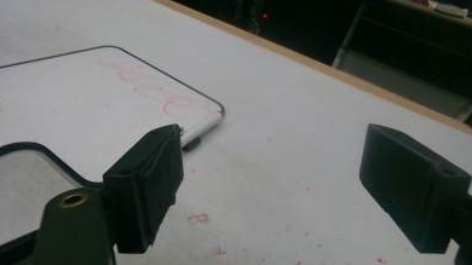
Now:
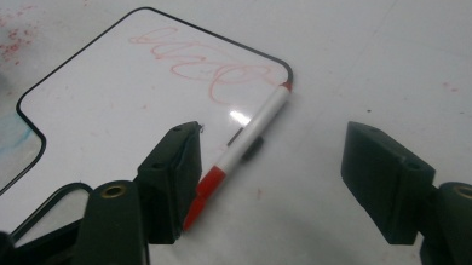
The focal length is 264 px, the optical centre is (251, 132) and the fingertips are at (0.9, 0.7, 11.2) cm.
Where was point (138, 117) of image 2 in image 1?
[100, 111]
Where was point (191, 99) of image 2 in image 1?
[148, 109]
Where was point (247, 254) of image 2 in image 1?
[179, 204]
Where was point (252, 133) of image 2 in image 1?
[193, 134]
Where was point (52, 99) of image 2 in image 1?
[12, 82]
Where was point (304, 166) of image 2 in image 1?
[226, 160]
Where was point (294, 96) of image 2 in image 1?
[224, 122]
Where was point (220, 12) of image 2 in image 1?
[178, 67]
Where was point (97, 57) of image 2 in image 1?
[65, 65]
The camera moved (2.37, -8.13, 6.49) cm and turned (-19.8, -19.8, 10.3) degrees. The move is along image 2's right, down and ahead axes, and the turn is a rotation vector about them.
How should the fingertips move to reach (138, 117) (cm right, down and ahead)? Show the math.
Same point in image 1: (100, 111)
Lens distortion: small
With the camera's turn undone = (100, 111) rotated by (19.8, 19.8, -10.3) degrees = (190, 41)
Parallax in y = 41 - 117 = -76 px
Pixels from centre = 41 - 132 = -91 px
Depth = (focal length · move down - pixels from centre · move ahead) / parallax = (264 · (-8.13) - (-91) · 6.49) / (-76) = (-2146.32 - (-590.59)) / (-76) = -1555.73 / (-76) = 20.5 cm
Right of the camera = (x - centre x) · depth / focal length = (138 - 251) · 20.5 / 264 = -8.8 cm
Down from the camera = (y - centre y) · depth / focal length = (117 - 132) · 20.5 / 264 = -1.2 cm
From the fingertips = (right, down, depth) - fingertips = (-8.8, -1.2, 20.5) - (0.9, 0.7, 11.2) = (-9.7, -1.9, 9.3) cm
Between the fingers? no
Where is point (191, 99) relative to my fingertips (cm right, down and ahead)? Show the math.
Same point in image 1: (148, 109)
Lens distortion: small
With the camera's turn undone = (148, 109) rotated by (19.8, 19.8, -10.3) degrees = (229, 27)
Parallax in y = 27 - 99 = -72 px
Pixels from centre = 27 - 132 = -105 px
Depth = (focal length · move down - pixels from centre · move ahead) / parallax = (264 · (-8.13) - (-105) · 6.49) / (-72) = (-2146.32 - (-681.45)) / (-72) = -1464.87 / (-72) = 20.3 cm
Right of the camera = (x - centre x) · depth / focal length = (191 - 251) · 20.3 / 264 = -4.6 cm
Down from the camera = (y - centre y) · depth / focal length = (99 - 132) · 20.3 / 264 = -2.5 cm
From the fingertips = (right, down, depth) - fingertips = (-4.6, -2.5, 20.3) - (0.9, 0.7, 11.2) = (-5.5, -3.2, 9.1) cm
Between the fingers? no
